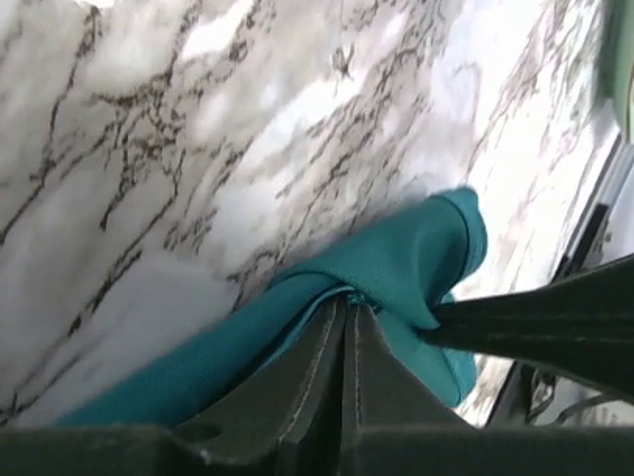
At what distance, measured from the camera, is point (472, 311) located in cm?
15.9

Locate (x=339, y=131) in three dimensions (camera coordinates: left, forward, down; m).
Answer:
(-0.006, 0.144, -0.025)

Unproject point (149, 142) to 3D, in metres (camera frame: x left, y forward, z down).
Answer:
(0.026, 0.099, -0.015)

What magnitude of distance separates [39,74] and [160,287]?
0.136 feet

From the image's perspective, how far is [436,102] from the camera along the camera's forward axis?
0.184 meters

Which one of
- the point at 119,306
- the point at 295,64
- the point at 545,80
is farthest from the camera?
the point at 545,80

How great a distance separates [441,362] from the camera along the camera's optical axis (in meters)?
0.192

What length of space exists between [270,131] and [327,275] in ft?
0.121

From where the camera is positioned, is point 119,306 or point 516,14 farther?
point 516,14

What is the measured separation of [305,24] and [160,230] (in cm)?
5.1

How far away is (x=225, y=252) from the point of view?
122 millimetres

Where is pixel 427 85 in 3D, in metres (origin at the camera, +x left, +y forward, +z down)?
(-0.032, 0.176, -0.044)

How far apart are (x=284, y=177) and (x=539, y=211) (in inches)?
9.53

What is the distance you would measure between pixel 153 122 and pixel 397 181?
0.091 metres

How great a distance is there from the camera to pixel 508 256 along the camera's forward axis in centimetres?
30.3

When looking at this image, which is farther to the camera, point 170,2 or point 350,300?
point 350,300

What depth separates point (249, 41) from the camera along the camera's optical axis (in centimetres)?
11.2

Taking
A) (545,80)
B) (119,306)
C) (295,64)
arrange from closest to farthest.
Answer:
(119,306) < (295,64) < (545,80)

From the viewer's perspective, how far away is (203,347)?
0.119 metres

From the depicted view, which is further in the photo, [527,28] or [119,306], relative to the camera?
[527,28]

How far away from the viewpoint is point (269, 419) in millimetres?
78

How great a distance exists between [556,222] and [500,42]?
199 mm

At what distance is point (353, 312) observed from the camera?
0.428 ft
